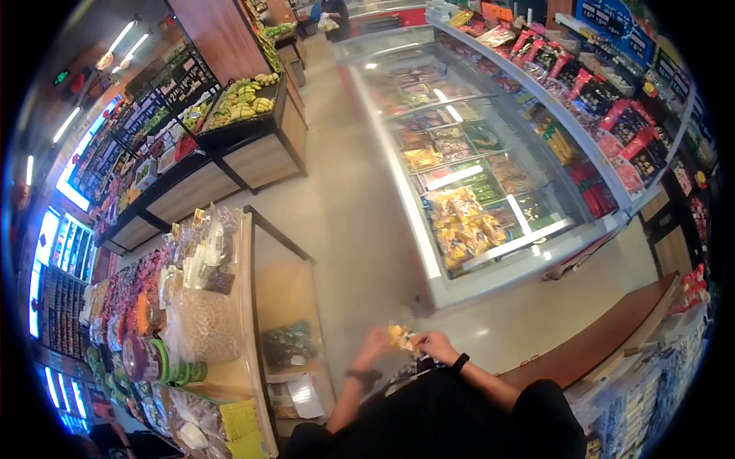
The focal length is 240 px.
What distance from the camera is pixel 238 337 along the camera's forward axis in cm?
73.0

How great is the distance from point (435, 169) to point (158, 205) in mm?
2829

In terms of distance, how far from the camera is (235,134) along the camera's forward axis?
1.568 m

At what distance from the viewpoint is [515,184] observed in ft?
3.123

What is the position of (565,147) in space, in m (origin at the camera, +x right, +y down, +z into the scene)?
(0.837, -0.351, 0.684)

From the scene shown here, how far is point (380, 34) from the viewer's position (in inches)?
71.13

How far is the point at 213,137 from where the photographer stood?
4.881 feet

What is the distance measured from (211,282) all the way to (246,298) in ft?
0.554

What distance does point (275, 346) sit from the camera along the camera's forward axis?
4.252 feet

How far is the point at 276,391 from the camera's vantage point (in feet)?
3.523

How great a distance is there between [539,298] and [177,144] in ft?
11.358

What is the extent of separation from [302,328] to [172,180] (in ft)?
6.360

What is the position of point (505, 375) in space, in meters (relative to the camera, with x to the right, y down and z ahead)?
(0.859, 0.907, 1.072)

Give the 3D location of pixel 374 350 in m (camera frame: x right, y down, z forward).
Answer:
(0.017, 0.306, 0.541)

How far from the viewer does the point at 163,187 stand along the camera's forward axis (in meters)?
1.723

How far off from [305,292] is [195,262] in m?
0.914

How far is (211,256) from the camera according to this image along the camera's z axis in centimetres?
80.7
